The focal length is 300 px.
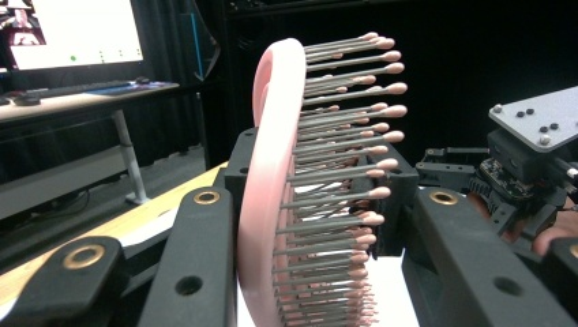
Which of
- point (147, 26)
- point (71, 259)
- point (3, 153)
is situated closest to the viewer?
point (71, 259)

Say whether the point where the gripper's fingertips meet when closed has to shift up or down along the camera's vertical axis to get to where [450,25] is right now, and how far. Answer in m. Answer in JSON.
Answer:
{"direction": "up", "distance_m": 0.467}

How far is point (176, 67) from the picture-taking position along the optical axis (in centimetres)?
233.2

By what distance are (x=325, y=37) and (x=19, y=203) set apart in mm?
1569

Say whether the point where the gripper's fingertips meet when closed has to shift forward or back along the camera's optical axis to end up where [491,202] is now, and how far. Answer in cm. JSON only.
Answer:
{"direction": "forward", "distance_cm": 13.0}

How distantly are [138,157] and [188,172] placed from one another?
0.40 m

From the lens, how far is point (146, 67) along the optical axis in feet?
6.98

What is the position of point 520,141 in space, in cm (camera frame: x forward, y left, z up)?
(22.3, -17.6, 1.7)

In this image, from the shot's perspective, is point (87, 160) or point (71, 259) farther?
point (87, 160)

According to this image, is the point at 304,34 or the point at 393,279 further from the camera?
the point at 304,34

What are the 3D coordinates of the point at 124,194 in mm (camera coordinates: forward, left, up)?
(1939, 1082, -200)

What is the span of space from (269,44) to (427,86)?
72.3 centimetres

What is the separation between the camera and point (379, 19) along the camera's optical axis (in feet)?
3.57

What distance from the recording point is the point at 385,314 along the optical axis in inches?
11.47

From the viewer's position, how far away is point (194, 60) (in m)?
2.25

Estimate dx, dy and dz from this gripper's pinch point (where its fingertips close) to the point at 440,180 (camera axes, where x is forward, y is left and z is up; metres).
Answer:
(0.160, -0.130, -0.013)

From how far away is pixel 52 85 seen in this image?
147.5 centimetres

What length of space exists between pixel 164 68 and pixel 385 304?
7.804ft

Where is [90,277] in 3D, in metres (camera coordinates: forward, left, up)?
(0.055, 0.037, -0.021)

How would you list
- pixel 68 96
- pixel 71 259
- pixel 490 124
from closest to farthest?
pixel 71 259, pixel 490 124, pixel 68 96

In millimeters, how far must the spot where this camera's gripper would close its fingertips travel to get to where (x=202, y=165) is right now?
2289

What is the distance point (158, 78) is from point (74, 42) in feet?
2.72

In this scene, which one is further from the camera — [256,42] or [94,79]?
[94,79]

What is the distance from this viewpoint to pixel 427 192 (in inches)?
3.19

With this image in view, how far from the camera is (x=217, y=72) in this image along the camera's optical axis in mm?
1438

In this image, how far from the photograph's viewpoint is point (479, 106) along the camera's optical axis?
101.9cm

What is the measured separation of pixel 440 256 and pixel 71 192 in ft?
7.26
